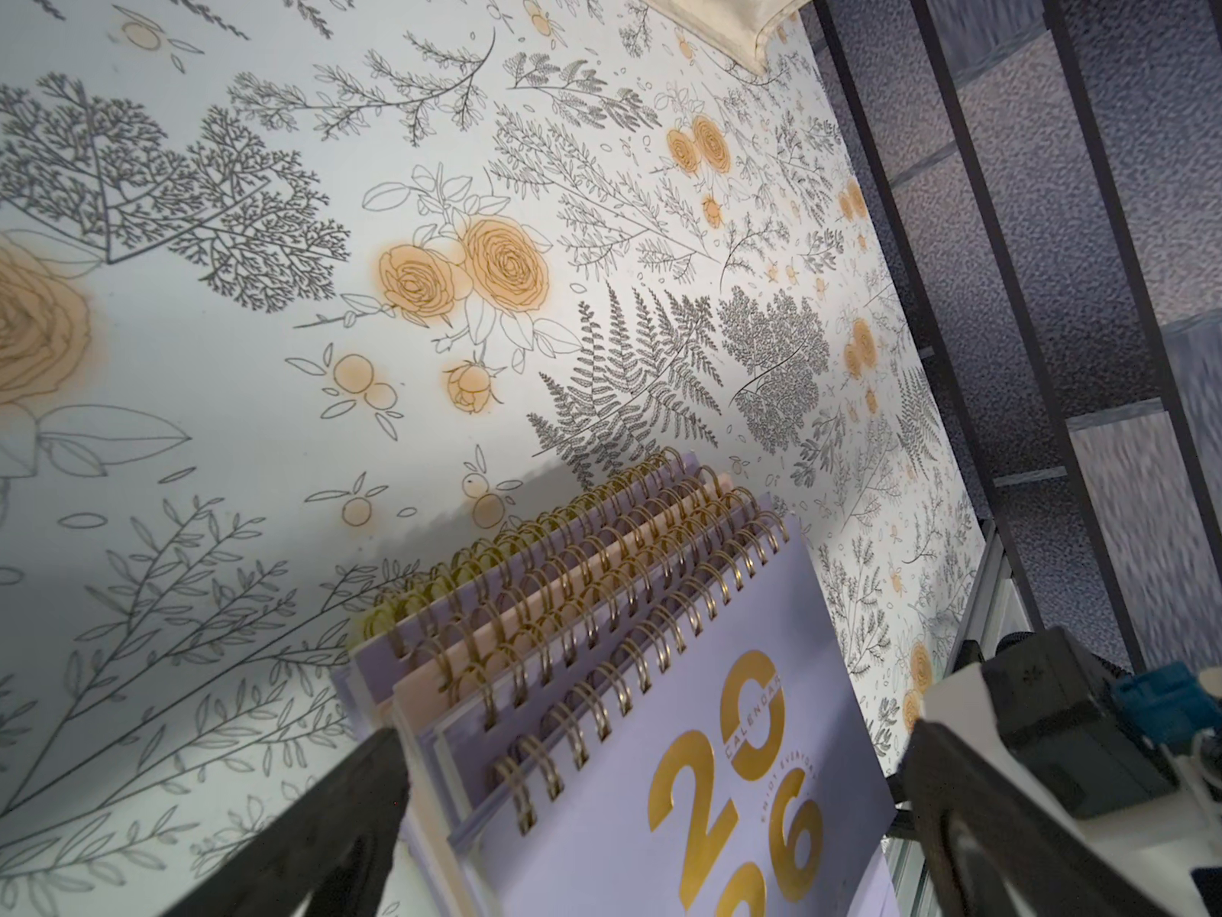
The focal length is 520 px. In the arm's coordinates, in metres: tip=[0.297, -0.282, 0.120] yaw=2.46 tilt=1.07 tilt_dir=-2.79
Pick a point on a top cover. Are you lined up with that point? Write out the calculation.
Top cover: at (627, 827)
Where the gripper would land if it went straight down: (545, 732)
Offset right in the picture ≈ 0.024 m
Offset up in the picture ≈ -0.022 m
Picture right, in the arm's axes = (cos(yaw), sin(yaw)) = (cos(2.46), sin(2.46)) = (-0.777, 0.630)
Picture up, in the arm's axes = (-sin(yaw), cos(yaw)) = (-0.630, -0.777)
Move = offset right × picture right + offset up × picture up = 0.024 × (-0.777, 0.630) + (-0.022) × (-0.630, -0.777) = (-0.005, 0.032) m
Goal = tip + move = (0.297, -0.282) + (-0.005, 0.032) = (0.292, -0.250) m
Length of the move = √((-0.005)² + 0.032²) = 0.032 m
Lined up (within 0.02 m)? 0.032 ≥ 0.02, so no
